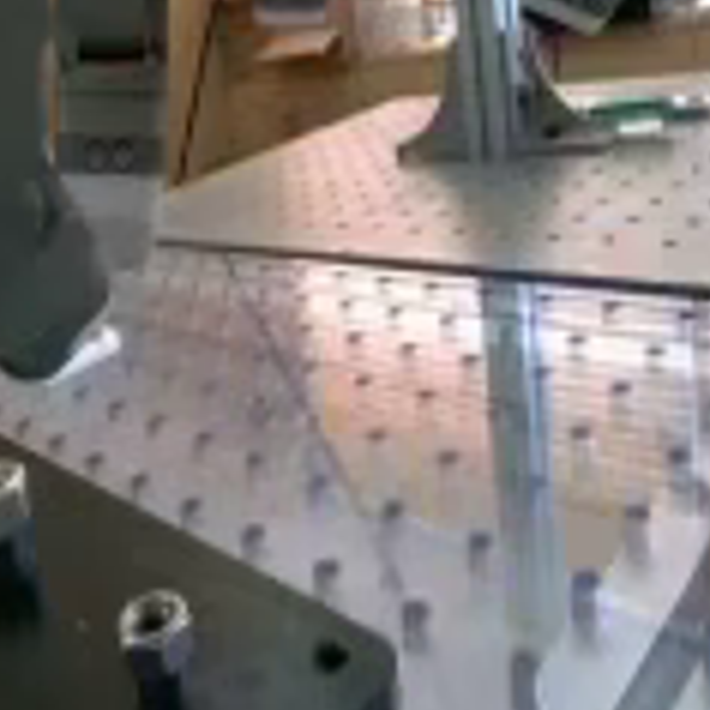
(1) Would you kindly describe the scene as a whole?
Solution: The scene is a somewhat blurry view of a workspace containing pale surfaces covered with regular rows of holes, one of which reflects the surroundings. A metal post with a flared base stands toward the back, while a dark plate with hexagonal metal fasteners occupies the lower left. Brown surfaces and assorted indistinct items appear in the background.
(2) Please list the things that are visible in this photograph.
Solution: Visible are flat surfaces with rows of holes, an upright metal post, a dark plate, hexagonal metal fasteners and a green item in the background.
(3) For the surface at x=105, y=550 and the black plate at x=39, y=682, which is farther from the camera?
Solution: The surface at x=105, y=550.
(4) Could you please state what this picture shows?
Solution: The picture shows a blurry close view of a work area with perforated, reflective surfaces, an upright metal post and dark hardware in the foreground.
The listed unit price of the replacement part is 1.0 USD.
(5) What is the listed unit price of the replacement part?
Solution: The listed unit price of the replacement part is 1.0 USD.
